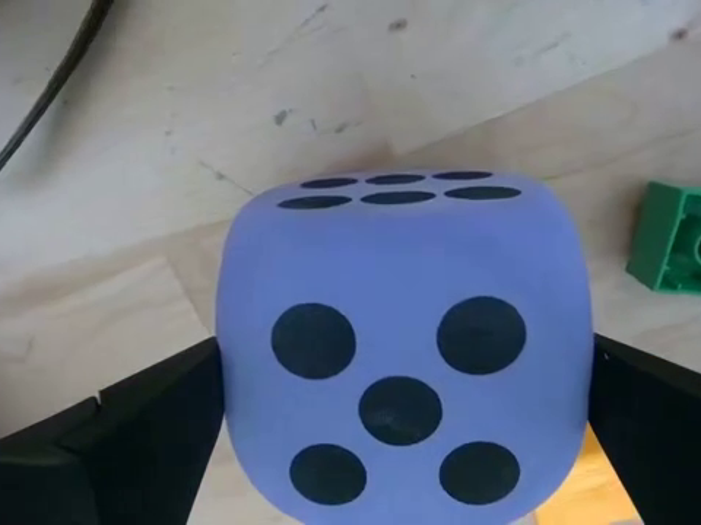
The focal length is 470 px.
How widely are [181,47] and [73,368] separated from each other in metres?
0.127

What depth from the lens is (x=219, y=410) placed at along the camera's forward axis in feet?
0.320

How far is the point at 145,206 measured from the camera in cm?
16.2

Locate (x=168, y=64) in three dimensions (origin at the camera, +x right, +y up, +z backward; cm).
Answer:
(-5.7, 6.2, -14.8)

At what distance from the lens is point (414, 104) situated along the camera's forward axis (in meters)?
0.147

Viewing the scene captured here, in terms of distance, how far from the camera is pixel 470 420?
0.091 meters

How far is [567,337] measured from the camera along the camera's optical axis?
0.086 metres

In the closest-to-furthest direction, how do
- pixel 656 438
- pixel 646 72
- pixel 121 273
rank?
1. pixel 656 438
2. pixel 646 72
3. pixel 121 273

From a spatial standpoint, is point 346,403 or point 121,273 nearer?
point 346,403

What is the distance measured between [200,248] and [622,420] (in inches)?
5.29

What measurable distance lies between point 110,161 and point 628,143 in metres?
0.168

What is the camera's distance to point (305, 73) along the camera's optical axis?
146 millimetres

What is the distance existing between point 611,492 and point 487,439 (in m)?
0.092

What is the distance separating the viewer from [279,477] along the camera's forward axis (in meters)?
0.098

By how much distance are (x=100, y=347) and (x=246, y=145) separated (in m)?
0.098

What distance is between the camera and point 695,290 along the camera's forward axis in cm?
13.8

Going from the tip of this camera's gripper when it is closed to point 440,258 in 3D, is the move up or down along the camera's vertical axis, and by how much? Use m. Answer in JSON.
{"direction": "up", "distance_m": 0.021}

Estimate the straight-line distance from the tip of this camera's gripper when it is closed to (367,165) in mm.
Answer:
69

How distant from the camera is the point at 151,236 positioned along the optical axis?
0.165m

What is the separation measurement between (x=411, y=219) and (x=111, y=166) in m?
0.117

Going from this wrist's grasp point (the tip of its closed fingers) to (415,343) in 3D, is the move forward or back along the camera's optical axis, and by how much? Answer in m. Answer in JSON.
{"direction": "back", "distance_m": 0.022}

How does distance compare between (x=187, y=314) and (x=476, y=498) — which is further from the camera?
(x=187, y=314)

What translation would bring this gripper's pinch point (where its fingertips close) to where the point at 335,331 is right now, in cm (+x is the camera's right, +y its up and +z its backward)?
(-1.4, 0.7, 2.1)

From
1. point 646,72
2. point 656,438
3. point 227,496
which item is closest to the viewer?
point 656,438

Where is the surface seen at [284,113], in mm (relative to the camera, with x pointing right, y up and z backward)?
(-21, 47, -150)

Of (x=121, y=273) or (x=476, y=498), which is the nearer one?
(x=476, y=498)

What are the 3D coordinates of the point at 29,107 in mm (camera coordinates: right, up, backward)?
(-104, 51, -154)
